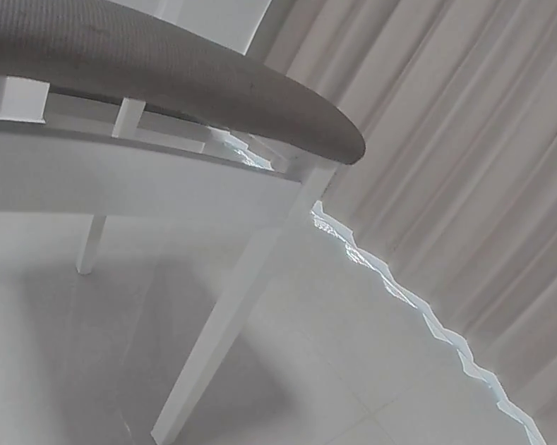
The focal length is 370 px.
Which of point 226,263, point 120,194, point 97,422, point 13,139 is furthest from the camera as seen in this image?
point 226,263

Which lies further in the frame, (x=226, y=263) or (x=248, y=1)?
(x=248, y=1)

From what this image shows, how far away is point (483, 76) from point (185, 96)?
55.82 inches

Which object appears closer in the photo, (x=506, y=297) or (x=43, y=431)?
(x=43, y=431)

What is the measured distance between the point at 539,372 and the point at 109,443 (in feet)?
4.151

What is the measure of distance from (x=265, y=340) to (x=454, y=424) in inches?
22.23

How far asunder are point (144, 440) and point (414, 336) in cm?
95.7

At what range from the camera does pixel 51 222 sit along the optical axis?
2.371 feet

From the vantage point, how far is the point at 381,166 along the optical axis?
5.031 ft

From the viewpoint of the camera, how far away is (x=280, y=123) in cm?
20.1

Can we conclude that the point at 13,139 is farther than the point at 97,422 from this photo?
No

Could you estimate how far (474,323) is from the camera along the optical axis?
122.6 centimetres

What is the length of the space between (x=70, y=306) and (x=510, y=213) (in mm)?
1339

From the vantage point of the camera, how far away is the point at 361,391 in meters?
0.736

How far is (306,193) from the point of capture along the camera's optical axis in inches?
11.39

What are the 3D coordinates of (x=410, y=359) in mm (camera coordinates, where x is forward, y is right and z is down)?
(979, 389, 379)

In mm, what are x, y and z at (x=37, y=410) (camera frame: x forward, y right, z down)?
(366, -312, 229)

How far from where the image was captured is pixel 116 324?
22.33 inches

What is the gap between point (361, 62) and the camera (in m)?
1.629

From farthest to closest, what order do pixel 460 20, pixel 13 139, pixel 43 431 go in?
pixel 460 20 → pixel 43 431 → pixel 13 139

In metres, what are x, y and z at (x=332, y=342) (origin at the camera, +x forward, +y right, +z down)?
(0.850, 0.134, 0.285)

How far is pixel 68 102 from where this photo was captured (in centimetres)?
149.1

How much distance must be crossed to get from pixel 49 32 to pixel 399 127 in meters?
1.517
